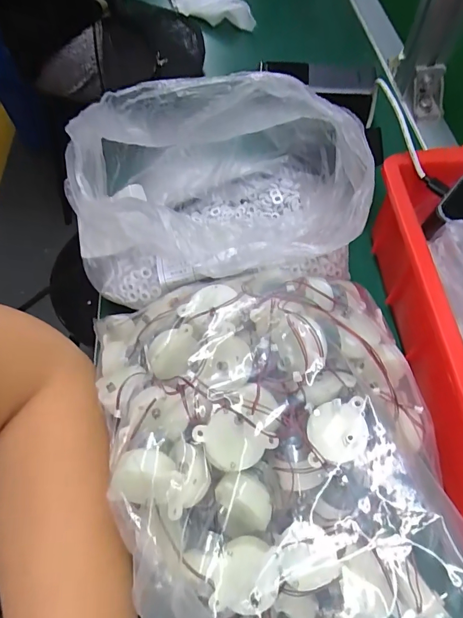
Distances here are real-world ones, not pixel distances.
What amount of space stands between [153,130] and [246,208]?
144 mm

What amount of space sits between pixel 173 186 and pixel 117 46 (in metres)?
0.457

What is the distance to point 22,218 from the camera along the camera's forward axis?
195.0 cm

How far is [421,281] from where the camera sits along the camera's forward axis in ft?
0.932

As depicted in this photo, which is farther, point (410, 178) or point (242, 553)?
point (410, 178)

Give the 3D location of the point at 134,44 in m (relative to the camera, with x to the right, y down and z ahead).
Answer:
(-0.148, -0.400, 0.607)

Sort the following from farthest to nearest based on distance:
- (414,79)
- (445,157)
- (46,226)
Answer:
(46,226)
(414,79)
(445,157)

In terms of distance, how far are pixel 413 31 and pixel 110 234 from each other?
0.416 meters

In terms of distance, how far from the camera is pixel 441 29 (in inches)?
16.88

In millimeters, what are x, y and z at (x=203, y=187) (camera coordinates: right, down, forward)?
(-24, -104, 343)

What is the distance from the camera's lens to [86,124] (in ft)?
0.751

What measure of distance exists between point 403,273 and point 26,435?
0.282m

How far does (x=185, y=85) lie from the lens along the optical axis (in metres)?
0.215

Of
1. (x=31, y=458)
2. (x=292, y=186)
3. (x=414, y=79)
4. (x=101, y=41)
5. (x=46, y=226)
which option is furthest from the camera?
(x=46, y=226)

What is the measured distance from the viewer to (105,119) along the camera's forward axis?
0.725 feet

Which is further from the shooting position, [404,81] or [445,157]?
[404,81]

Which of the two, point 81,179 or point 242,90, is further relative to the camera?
point 81,179

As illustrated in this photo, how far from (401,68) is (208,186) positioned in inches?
12.61

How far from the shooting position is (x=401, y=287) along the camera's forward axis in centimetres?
31.7

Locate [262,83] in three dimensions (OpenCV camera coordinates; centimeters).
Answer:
(1.6, -11.6, 20.6)

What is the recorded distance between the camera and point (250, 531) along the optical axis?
21.0cm

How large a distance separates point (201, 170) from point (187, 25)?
310mm

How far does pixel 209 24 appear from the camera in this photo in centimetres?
52.3
